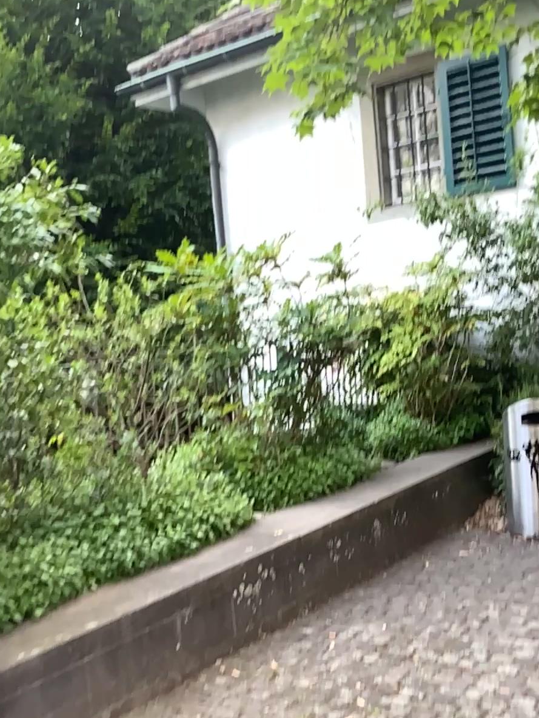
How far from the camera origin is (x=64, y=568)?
4.07 meters

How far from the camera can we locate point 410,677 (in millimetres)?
3941

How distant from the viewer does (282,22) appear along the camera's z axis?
397 cm

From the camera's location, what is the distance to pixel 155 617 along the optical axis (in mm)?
3987

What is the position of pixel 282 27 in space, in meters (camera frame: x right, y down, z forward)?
(0.05, -1.30, 3.95)

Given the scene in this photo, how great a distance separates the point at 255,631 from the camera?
462cm

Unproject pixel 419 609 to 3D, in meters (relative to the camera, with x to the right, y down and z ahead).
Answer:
(0.75, 1.26, 4.82)

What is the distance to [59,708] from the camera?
135 inches

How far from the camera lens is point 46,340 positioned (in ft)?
13.5

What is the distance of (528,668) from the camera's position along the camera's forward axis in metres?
3.96

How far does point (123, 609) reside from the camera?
3882 millimetres
